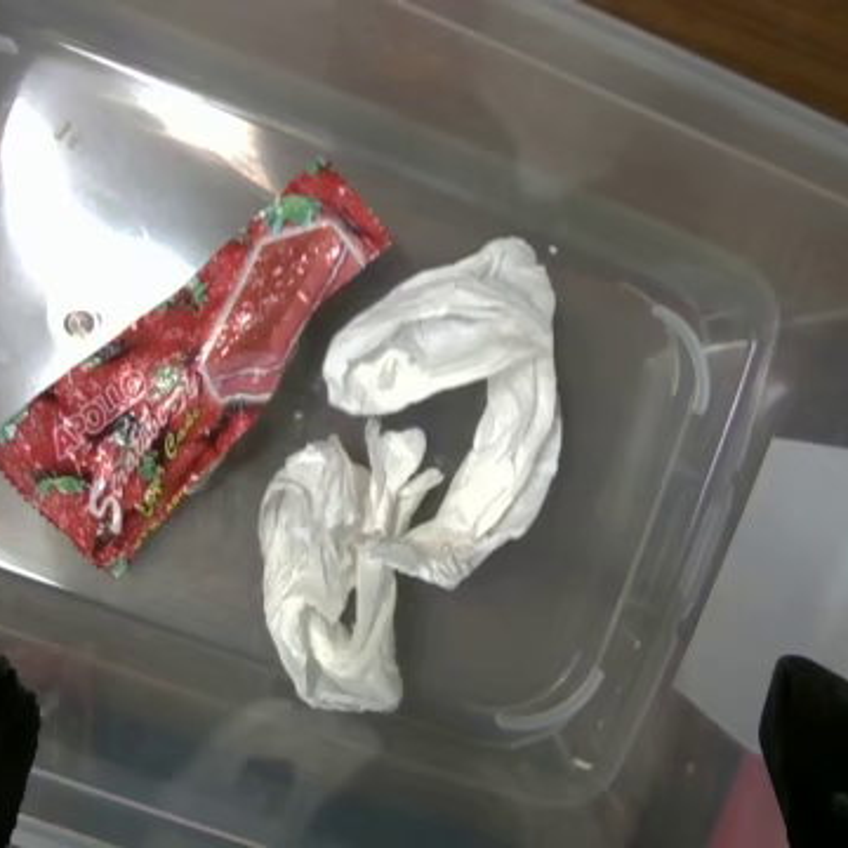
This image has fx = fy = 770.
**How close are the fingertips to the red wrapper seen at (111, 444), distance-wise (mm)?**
around 159 mm

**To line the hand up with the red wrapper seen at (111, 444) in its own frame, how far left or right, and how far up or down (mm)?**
left: 85 mm, down: 32 mm

